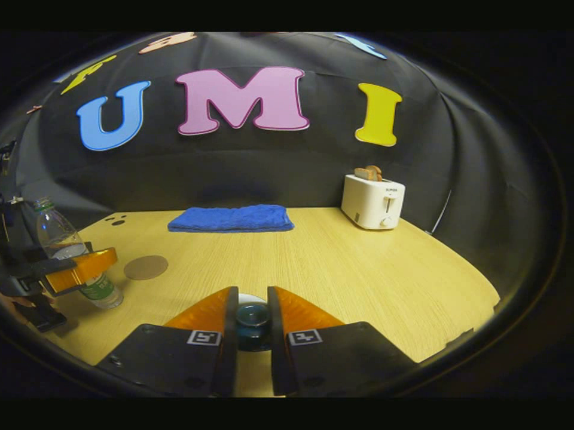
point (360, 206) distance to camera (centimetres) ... 55.1
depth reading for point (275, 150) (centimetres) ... 58.0
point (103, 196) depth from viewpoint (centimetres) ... 52.0
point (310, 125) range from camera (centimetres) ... 54.7
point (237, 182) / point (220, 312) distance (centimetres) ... 57.4
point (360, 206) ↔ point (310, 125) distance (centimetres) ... 32.6
